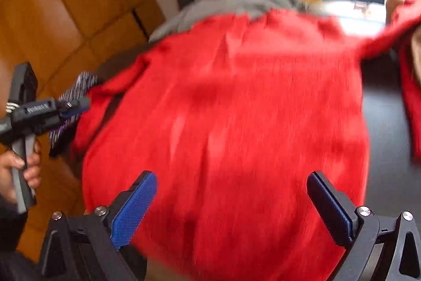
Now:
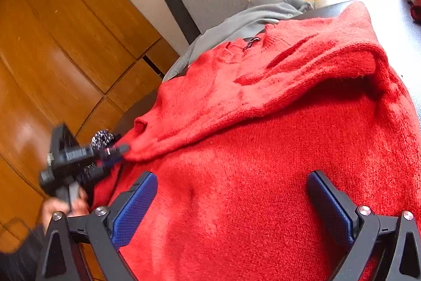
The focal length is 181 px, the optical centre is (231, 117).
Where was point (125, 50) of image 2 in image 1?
[116, 1]
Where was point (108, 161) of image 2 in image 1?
moved
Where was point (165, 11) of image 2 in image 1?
out of view
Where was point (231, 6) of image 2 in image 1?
out of view
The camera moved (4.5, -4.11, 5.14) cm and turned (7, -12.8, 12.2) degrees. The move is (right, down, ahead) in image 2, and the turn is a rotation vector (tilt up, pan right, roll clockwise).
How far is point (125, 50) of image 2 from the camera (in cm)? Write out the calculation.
In image 1: (116, 1)
Lens distortion: too large to triangulate
Estimated depth ≈ 110.2 cm
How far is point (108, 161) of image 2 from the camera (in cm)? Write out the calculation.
In image 1: it moved, so can't triangulate
Estimated depth ≈ 24.3 cm
